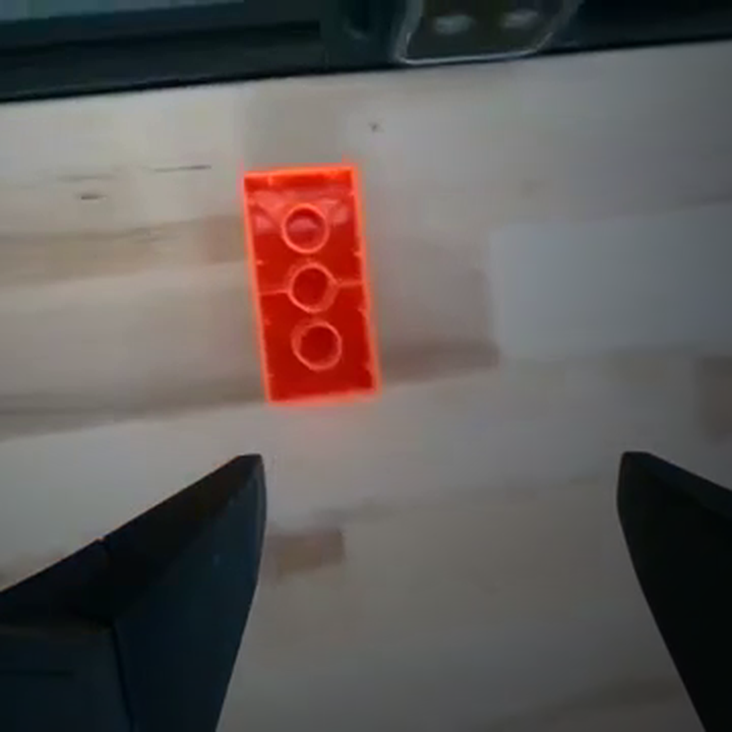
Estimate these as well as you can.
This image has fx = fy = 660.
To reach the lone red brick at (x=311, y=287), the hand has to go left.
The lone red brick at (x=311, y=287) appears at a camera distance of 7 inches.
